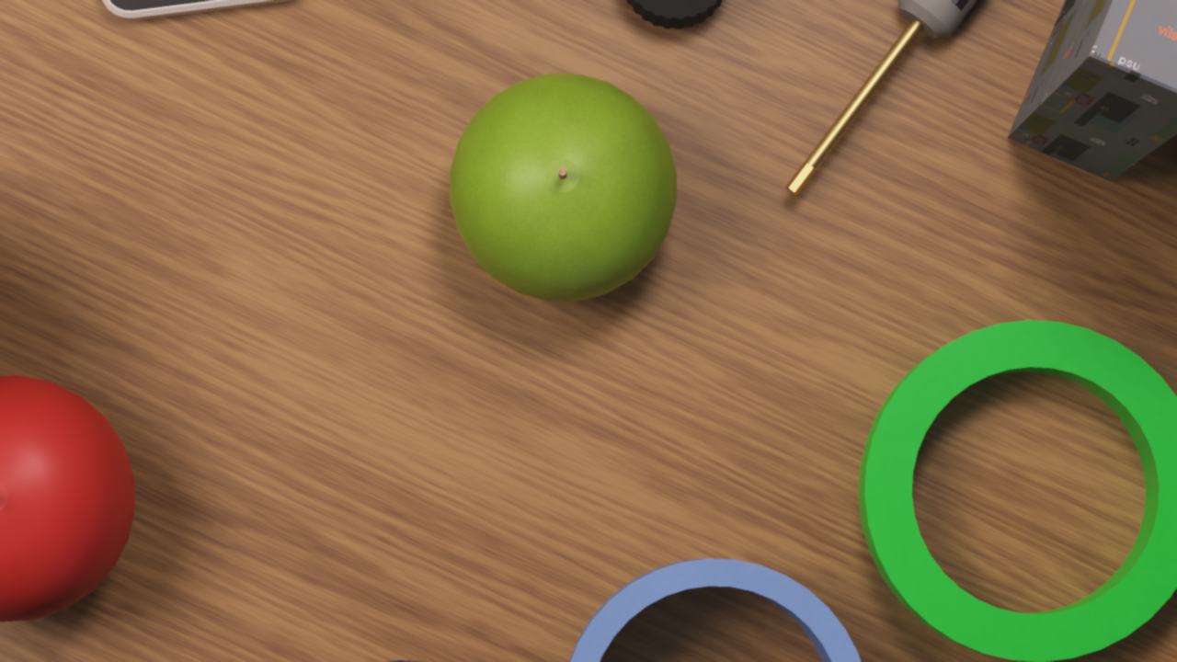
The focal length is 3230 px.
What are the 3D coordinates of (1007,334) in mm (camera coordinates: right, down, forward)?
(129, 1, 997)

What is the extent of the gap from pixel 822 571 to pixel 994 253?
0.114 meters

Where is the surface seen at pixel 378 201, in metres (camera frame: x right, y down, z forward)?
(-0.066, -0.041, 1.024)

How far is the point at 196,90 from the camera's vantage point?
1.026m

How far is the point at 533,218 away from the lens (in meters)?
0.961

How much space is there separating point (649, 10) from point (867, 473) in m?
0.159

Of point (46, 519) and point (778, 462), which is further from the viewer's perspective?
point (778, 462)

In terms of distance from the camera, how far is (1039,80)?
0.992m

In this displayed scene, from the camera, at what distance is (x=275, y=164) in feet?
3.361

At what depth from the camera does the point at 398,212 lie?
3.358 feet

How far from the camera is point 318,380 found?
1.020 metres

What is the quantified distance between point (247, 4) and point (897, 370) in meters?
0.236

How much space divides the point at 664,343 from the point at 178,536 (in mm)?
164

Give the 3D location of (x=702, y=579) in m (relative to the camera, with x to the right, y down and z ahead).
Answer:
(0.034, 0.074, 0.968)

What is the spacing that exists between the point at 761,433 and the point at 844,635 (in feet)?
0.268

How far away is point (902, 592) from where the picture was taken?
99.1cm

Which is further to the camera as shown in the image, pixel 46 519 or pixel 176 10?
pixel 176 10

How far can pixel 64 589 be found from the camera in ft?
3.165

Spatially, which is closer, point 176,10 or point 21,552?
point 21,552

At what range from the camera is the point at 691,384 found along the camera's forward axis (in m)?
1.020

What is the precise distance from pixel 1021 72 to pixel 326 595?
0.902 feet
